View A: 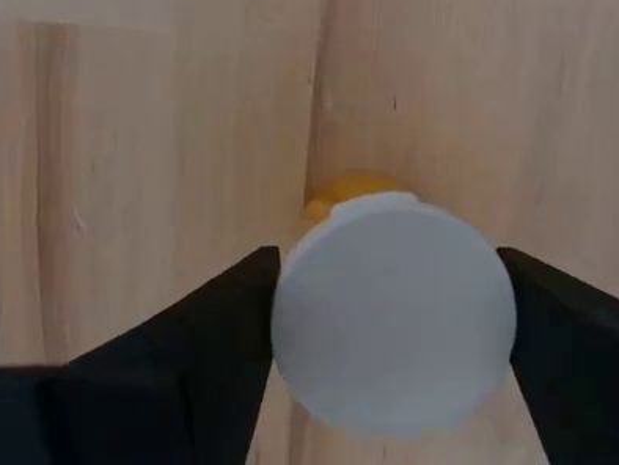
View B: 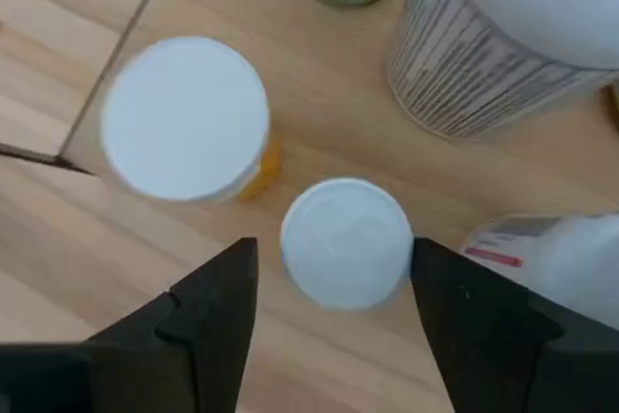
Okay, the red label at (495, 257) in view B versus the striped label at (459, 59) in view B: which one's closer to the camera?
the striped label
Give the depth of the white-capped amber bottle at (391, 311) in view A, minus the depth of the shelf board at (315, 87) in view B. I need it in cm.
-9.1 cm
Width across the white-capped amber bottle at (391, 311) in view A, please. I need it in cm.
about 4.3 cm
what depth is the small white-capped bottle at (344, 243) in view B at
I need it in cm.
about 10.3 cm
